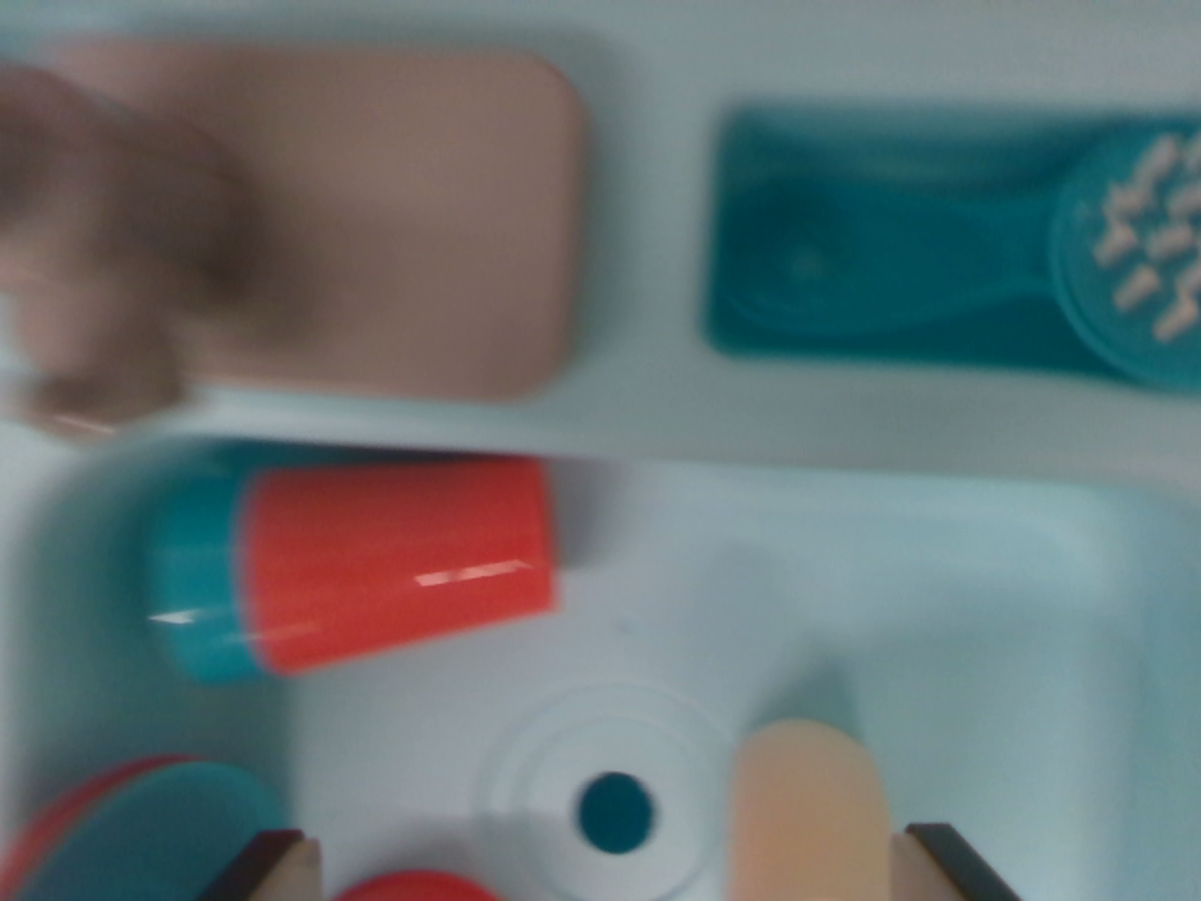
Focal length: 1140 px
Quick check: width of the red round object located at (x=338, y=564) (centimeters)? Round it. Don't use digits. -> three centimetres
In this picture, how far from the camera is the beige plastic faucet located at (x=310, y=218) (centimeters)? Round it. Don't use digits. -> sixteen centimetres
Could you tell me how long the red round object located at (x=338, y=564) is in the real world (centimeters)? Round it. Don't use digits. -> six centimetres
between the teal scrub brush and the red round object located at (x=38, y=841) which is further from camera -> the red round object
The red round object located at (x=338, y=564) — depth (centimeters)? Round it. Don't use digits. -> twenty-one centimetres
